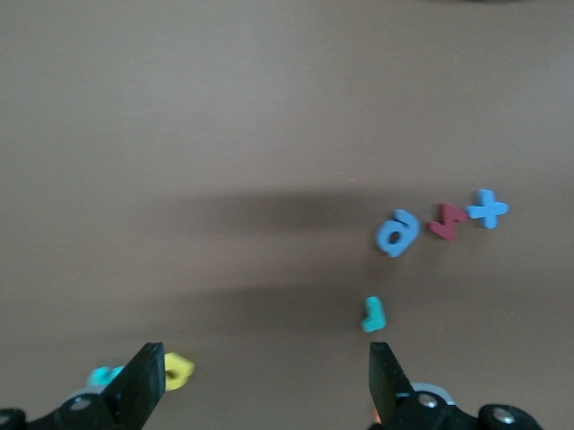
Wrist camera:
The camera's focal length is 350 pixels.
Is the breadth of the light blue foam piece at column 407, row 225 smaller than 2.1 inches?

yes

